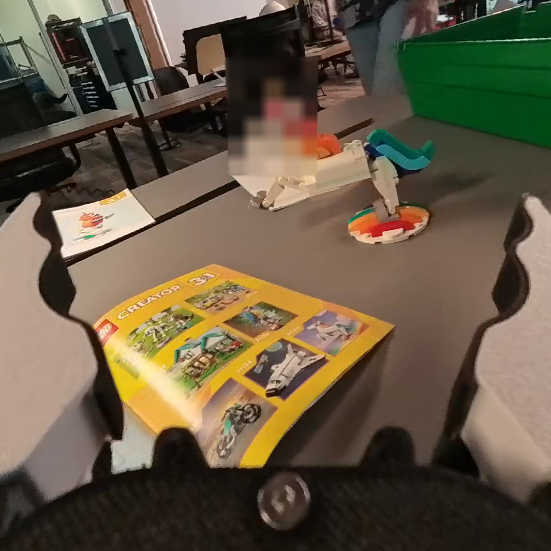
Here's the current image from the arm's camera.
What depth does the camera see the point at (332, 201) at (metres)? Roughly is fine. 0.40 m.
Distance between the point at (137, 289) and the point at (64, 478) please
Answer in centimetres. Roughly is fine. 30 cm.
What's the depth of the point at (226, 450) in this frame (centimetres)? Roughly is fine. 19 cm.
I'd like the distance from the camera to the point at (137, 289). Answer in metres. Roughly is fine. 0.35 m.
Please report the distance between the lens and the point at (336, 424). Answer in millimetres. 201 mm.
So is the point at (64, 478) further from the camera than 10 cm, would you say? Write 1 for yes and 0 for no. 0
